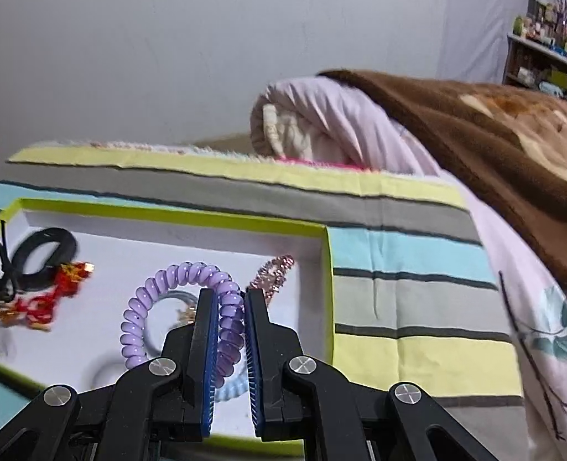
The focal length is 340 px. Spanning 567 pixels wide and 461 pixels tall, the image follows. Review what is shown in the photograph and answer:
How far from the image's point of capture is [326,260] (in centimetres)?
22.4

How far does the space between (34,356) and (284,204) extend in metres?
0.239

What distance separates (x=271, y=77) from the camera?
1.235m

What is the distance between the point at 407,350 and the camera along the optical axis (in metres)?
0.198

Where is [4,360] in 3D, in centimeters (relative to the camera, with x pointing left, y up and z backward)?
(17.8, -9.1, -15.6)

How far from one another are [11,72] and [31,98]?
13.2 centimetres

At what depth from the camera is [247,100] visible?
126.1 centimetres

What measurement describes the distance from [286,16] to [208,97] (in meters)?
0.437

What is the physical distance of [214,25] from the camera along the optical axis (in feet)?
3.360

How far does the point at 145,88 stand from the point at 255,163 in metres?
0.960

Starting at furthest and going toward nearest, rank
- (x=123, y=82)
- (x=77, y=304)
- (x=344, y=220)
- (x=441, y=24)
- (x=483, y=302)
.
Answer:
(x=441, y=24) → (x=123, y=82) → (x=344, y=220) → (x=483, y=302) → (x=77, y=304)

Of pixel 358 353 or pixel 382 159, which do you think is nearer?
pixel 358 353

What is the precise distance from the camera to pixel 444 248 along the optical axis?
0.272 meters

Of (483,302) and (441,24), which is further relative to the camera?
(441,24)

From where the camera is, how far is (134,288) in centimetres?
22.2

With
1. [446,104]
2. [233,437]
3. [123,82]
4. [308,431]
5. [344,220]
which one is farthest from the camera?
[123,82]

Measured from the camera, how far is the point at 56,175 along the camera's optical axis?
32.9 centimetres

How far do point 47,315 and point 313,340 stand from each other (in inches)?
6.91

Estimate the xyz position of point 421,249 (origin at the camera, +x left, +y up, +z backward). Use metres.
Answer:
(-0.116, -0.016, -0.269)

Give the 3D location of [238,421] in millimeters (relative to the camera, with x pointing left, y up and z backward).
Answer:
(20, -102, -160)

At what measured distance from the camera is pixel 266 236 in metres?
0.248

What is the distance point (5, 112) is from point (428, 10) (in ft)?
6.164
